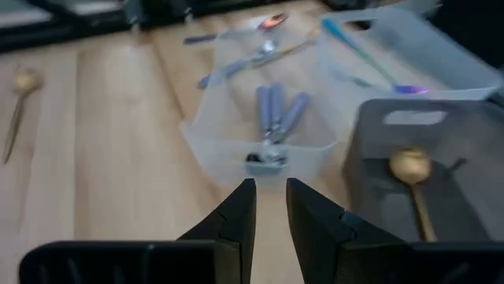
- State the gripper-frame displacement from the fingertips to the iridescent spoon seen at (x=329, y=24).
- 10.4 centimeters to the right, then 8.6 centimeters up, then 30.8 centimeters forward.
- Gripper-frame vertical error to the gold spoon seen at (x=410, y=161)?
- 5.9 centimeters down.
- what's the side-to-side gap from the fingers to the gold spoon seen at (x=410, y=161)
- 16.3 centimeters to the right.
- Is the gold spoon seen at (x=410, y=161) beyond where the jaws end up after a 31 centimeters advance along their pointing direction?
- No.
